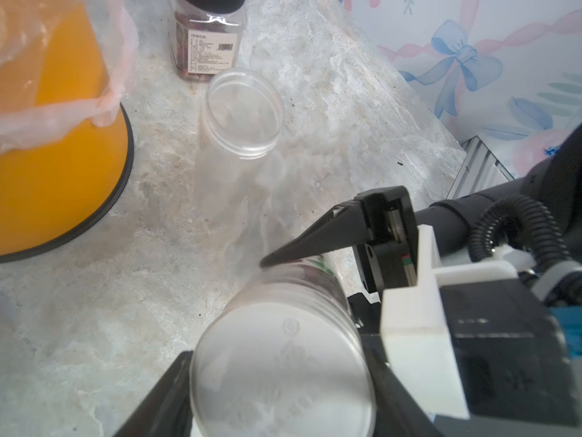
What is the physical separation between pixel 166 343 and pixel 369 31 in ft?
2.20

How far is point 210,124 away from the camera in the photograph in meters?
0.15

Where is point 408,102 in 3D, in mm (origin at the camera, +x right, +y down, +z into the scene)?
(234, -217, 509)

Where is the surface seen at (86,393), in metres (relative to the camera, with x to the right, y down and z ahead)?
(-0.192, 0.153, 0.214)

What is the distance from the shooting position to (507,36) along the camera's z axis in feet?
1.49

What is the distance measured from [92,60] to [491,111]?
0.68 m

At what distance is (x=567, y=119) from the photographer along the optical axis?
0.48 m

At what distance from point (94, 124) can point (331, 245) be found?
18.5cm

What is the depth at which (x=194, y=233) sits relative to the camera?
287 millimetres

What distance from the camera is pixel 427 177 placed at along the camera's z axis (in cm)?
47.9

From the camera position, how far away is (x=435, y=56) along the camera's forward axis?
52.8 centimetres

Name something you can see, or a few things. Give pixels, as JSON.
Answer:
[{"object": "round jar", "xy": [295, 283]}]

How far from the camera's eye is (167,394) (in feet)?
0.23

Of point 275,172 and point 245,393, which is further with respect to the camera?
point 275,172

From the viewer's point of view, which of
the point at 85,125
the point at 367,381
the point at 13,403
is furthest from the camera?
the point at 13,403

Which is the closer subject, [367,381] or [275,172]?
[367,381]

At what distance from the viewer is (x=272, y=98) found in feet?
0.55

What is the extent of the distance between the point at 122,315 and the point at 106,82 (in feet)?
0.66
